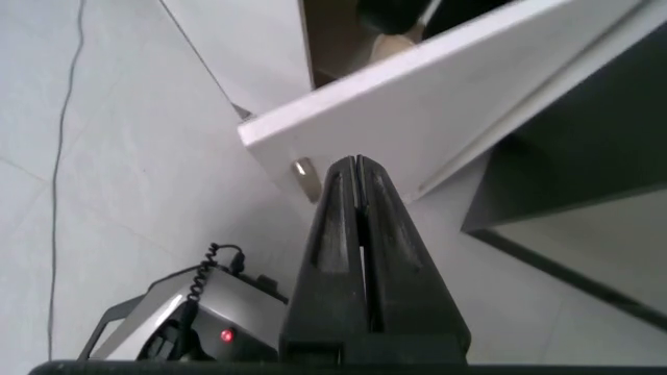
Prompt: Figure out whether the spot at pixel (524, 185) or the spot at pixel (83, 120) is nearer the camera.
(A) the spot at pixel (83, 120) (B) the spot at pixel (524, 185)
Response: (B) the spot at pixel (524, 185)

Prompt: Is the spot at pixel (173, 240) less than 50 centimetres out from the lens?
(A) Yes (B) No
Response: (B) No

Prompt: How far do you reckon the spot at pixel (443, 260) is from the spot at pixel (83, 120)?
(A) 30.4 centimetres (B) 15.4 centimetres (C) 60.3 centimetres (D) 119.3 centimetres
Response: (D) 119.3 centimetres

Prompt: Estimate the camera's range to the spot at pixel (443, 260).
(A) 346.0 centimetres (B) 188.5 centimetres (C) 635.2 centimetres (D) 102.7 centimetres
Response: (D) 102.7 centimetres

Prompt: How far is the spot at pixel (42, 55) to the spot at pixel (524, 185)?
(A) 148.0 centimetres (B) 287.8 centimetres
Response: (A) 148.0 centimetres

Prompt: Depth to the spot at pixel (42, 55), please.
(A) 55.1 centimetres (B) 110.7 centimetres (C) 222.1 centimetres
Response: (B) 110.7 centimetres

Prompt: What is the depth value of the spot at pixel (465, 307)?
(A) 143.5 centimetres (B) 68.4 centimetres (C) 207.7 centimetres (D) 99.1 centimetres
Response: (D) 99.1 centimetres

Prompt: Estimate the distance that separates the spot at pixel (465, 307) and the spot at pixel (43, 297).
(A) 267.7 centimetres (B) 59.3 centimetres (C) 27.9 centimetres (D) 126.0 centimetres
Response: (D) 126.0 centimetres

